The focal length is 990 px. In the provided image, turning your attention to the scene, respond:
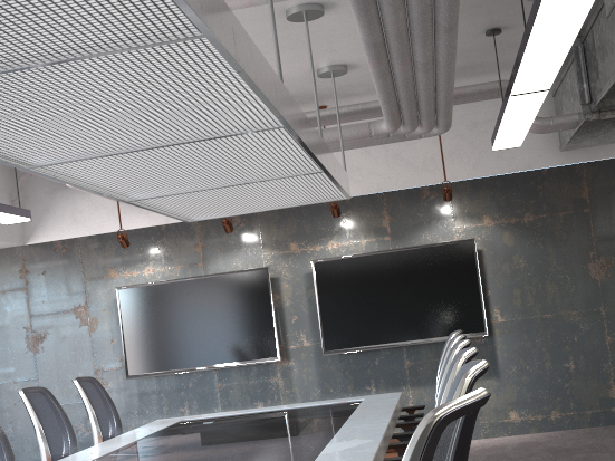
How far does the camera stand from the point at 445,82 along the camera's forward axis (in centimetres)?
660

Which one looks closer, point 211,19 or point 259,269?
point 211,19

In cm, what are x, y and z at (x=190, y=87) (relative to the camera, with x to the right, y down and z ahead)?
(-45, -55, 386)

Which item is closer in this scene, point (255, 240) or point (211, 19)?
point (211, 19)

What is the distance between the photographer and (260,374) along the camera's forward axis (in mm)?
9968

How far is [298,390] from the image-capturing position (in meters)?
9.90

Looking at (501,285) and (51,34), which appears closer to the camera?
(51,34)

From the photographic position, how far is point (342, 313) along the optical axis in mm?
9780

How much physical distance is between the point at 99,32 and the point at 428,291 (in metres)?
6.98

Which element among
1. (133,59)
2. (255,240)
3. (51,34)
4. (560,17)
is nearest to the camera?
(51,34)

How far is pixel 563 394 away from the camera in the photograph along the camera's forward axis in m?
9.56

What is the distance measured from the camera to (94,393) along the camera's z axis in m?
7.23

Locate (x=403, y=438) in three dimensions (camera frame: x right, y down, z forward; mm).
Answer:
(557, 1204, 5696)

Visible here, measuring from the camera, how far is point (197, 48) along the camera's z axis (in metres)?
3.36

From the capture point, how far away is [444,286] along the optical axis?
381 inches

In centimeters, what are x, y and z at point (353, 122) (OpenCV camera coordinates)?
(46, -108, 1003)

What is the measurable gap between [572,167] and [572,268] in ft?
3.18

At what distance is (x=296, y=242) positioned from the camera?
10022 mm

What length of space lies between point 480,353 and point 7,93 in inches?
273

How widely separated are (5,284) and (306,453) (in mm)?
6669

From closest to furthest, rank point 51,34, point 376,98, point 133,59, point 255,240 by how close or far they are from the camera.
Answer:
point 51,34 → point 133,59 → point 376,98 → point 255,240

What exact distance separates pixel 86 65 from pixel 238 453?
2.29 m

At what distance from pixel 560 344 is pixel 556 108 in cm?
227
